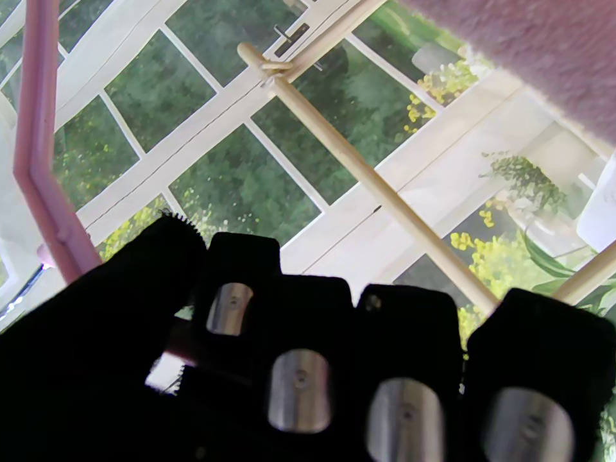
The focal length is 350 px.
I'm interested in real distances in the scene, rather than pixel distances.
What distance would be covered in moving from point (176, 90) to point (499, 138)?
528 mm

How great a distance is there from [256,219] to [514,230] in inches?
13.85

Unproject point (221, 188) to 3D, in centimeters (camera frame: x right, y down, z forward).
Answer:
(-13.9, -6.9, 55.6)

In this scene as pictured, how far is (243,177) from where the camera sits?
21.87 inches

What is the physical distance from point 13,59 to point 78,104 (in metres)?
0.253

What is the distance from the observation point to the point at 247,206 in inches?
21.29

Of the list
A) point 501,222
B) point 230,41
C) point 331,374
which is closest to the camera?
point 331,374

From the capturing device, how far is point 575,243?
0.463m

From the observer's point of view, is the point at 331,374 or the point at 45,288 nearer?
the point at 331,374

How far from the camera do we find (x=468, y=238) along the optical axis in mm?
482

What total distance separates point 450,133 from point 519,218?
0.482ft

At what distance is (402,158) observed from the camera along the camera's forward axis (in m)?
0.517

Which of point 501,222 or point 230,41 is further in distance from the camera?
point 230,41

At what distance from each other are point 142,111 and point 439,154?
0.516 m

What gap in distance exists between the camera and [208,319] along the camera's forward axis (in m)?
0.074

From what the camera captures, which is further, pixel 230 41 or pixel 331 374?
pixel 230 41

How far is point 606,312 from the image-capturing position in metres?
0.449

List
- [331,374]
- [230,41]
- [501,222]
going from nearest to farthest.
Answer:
[331,374], [501,222], [230,41]

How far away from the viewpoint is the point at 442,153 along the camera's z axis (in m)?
0.508

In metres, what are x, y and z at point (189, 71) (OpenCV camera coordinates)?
(-0.214, -0.288, 0.617)

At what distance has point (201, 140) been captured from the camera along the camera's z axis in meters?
0.585

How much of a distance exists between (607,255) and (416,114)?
1.066ft

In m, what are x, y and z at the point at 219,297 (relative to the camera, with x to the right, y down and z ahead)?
(-0.020, 0.015, 0.077)
